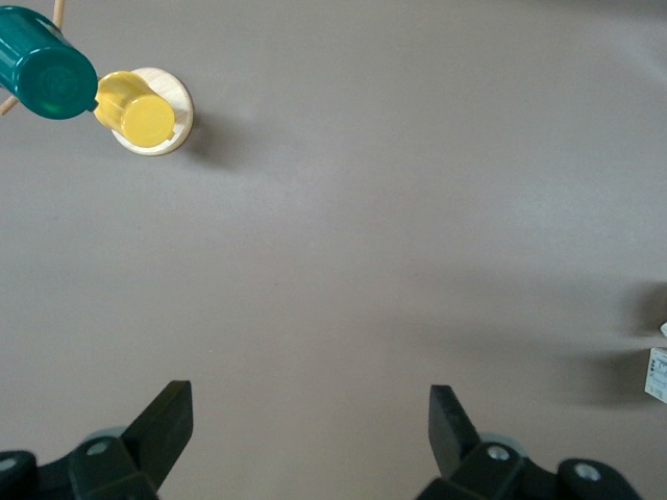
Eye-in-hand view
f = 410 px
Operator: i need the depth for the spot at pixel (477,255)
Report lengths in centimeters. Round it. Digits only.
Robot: 62
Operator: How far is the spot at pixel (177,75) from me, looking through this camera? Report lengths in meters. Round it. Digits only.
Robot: 0.62
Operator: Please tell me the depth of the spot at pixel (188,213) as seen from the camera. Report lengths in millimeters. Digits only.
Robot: 640
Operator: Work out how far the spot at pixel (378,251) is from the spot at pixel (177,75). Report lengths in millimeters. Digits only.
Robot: 413
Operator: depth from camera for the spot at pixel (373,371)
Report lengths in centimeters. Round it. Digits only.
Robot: 65
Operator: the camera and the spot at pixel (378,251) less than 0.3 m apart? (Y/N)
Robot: N
